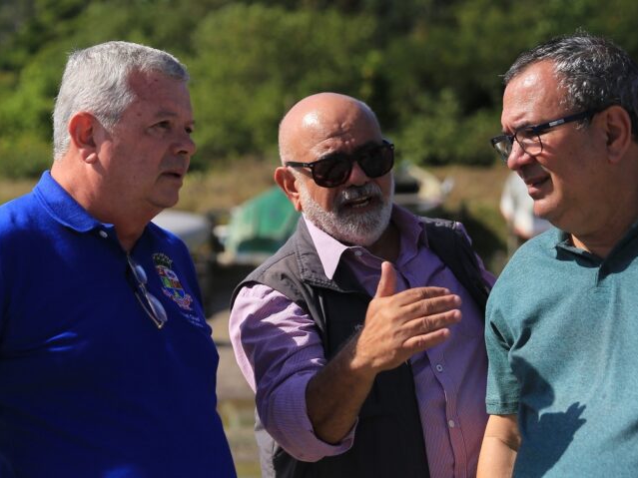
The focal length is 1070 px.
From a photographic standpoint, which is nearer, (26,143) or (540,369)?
(540,369)

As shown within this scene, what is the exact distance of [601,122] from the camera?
2668 millimetres

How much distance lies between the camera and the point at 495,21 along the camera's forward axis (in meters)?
41.0

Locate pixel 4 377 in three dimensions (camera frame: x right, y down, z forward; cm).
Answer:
(-77, 34, 262)

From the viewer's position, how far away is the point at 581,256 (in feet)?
9.00

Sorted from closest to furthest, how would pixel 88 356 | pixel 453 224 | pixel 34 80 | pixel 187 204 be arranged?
1. pixel 88 356
2. pixel 453 224
3. pixel 187 204
4. pixel 34 80

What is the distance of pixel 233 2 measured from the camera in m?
59.8

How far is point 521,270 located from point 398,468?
808 mm

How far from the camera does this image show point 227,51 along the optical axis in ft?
137

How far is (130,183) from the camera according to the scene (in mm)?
2894

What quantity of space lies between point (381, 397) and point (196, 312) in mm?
649

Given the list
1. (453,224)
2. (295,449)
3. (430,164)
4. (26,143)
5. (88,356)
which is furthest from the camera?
(26,143)

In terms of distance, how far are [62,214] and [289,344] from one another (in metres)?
0.84

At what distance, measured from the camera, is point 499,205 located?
2246 centimetres

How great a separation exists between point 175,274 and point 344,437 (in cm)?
70

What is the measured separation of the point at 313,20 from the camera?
4188cm

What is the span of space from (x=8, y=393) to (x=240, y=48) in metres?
38.7

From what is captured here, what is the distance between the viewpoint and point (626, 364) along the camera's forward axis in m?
2.54

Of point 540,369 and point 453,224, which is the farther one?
point 453,224

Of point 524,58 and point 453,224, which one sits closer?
point 524,58

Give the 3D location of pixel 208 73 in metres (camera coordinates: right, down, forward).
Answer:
(-4.33, -6.47, 41.72)

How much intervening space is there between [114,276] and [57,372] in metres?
0.32

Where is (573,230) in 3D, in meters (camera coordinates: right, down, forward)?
(0.65, -0.02, 2.72)
